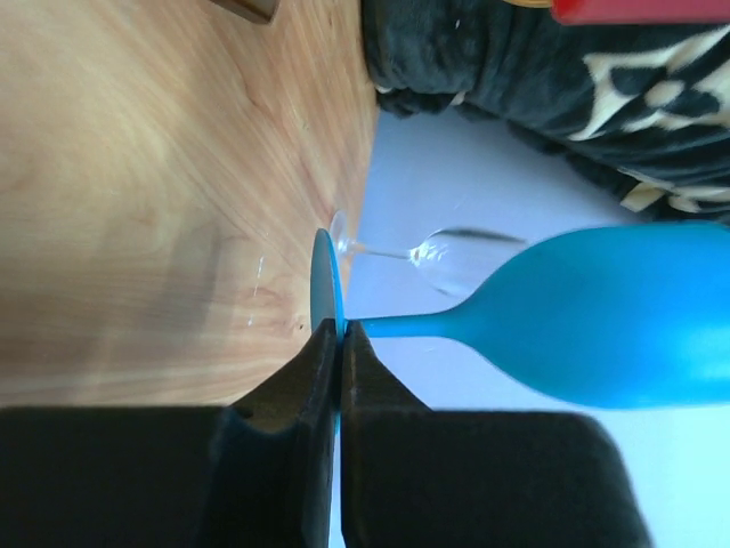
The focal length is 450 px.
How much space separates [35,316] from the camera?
0.110 metres

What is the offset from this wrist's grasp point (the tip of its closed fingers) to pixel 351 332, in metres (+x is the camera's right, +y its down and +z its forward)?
(0.004, -0.002, -0.023)

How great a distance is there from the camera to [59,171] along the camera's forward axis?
0.364 ft

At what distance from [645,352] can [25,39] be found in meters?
0.199

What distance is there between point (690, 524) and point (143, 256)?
666 millimetres

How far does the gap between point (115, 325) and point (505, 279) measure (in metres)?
0.144

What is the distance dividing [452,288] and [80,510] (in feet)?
1.313

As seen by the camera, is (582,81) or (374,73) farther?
(374,73)

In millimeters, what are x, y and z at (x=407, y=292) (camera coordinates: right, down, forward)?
(60, 28, 580)

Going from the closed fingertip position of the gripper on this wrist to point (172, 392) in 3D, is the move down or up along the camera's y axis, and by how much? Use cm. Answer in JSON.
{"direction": "down", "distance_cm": 3.0}

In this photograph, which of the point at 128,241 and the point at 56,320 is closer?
the point at 56,320

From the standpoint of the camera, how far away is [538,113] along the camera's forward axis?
438mm

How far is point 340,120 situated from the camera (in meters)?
0.396

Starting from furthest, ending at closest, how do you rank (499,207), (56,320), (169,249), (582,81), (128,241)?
1. (499,207)
2. (582,81)
3. (169,249)
4. (128,241)
5. (56,320)

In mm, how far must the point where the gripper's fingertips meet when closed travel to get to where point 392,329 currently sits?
28

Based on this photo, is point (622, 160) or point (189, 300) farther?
point (622, 160)

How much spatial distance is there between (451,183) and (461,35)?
24.5 centimetres

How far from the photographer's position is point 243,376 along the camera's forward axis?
256 mm

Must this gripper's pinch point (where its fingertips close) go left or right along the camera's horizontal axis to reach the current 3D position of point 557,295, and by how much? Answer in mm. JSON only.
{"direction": "right", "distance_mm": 80}

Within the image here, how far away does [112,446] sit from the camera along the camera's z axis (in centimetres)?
3.2

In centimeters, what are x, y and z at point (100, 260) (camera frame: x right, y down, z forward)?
(-7.7, -0.3, 13.0)

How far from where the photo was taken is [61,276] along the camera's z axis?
0.381ft

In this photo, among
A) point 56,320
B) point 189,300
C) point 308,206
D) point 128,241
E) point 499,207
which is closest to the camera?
point 56,320

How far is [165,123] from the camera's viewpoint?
0.151m

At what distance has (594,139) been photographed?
45.3 cm

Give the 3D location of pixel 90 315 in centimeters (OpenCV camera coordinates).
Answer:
(-7.9, 1.3, 12.9)

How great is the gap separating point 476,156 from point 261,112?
431 mm
